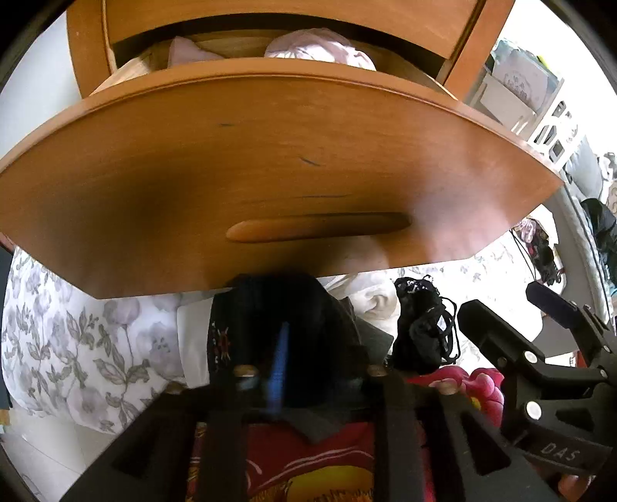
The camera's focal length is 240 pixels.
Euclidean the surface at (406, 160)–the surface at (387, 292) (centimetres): 14.9
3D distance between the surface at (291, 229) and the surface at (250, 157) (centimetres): 4.8
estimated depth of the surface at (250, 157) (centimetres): 6.9
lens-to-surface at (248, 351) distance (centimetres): 14.2
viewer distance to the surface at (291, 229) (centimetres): 11.3
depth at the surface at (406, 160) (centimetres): 8.1
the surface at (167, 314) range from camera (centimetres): 26.1
